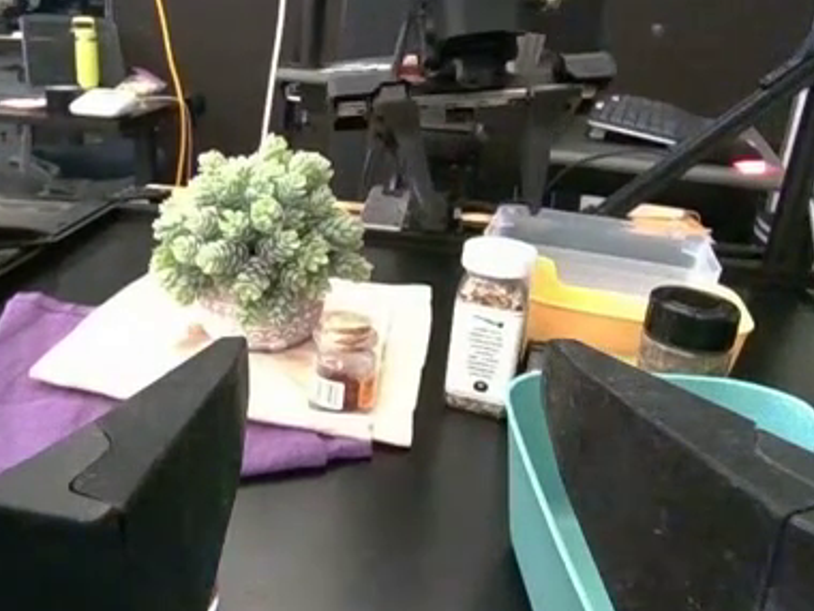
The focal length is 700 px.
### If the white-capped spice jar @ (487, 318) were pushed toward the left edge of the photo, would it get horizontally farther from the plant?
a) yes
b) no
b)

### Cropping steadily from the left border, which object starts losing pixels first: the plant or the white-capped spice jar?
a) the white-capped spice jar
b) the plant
b)

